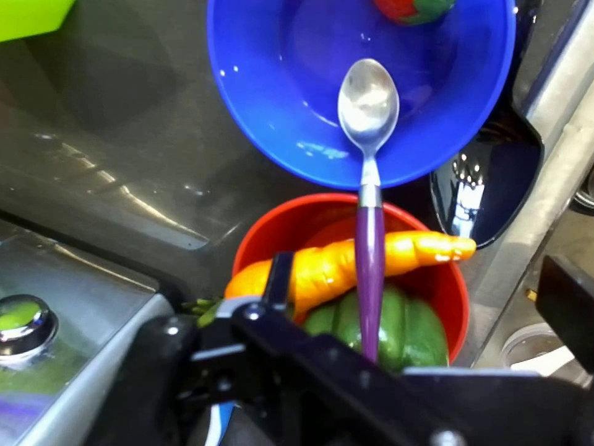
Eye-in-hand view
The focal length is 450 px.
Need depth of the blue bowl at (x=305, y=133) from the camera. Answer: Around 254 millimeters.
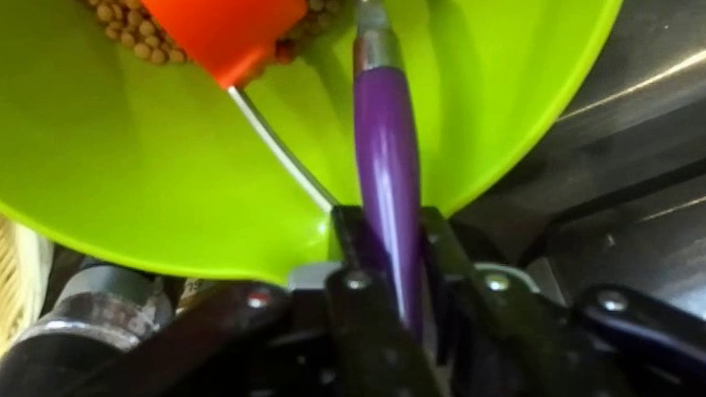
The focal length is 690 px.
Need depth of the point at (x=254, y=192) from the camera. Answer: Around 209 millimeters.
